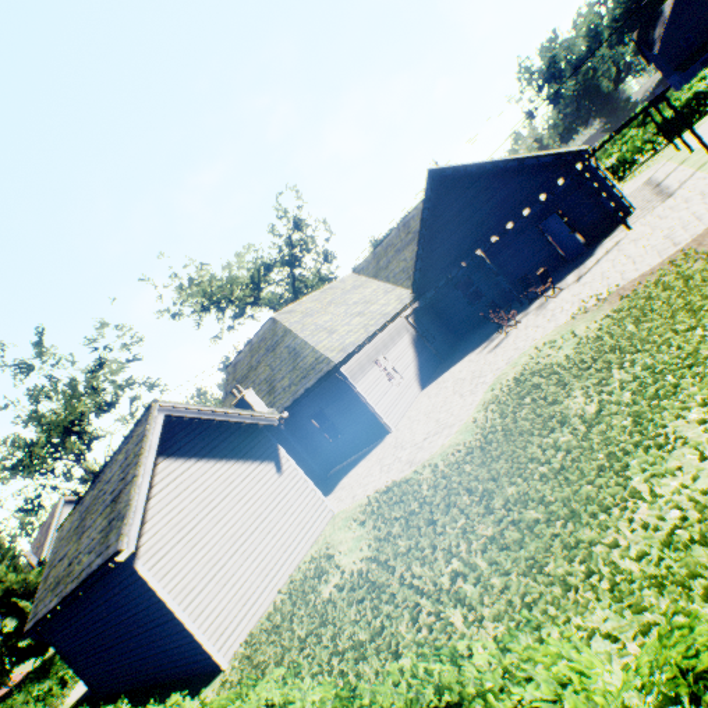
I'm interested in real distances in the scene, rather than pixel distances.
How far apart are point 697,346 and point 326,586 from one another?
8.01 metres

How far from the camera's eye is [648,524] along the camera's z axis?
185 inches

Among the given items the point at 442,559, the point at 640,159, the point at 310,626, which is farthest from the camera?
the point at 640,159

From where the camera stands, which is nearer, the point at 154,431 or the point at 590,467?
the point at 590,467

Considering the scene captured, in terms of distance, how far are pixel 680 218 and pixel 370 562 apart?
13.6 metres

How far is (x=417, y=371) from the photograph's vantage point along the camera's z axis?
69.4 feet

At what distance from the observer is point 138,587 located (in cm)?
972

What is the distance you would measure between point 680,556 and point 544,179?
2033cm

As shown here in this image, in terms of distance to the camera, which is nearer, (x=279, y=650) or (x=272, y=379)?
(x=279, y=650)

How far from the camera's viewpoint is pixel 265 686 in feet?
11.6

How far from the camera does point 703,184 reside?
15.5 m

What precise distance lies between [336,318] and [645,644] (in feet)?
69.6

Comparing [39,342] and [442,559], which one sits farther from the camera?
[39,342]

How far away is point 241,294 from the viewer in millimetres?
40313

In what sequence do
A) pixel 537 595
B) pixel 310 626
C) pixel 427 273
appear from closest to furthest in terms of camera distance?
pixel 537 595
pixel 310 626
pixel 427 273

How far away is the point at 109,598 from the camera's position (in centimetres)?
1082

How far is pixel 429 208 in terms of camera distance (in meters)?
23.6

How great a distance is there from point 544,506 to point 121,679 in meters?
14.2

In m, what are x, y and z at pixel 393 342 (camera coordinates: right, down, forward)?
(1.83, -0.53, 21.23)

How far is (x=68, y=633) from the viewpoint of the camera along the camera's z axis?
13656 mm

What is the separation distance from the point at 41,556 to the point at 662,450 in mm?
57884

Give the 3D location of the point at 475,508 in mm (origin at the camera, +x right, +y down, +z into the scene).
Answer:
(2067, 2642, 7624)

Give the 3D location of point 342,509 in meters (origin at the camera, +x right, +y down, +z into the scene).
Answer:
(-0.39, 4.72, 13.36)
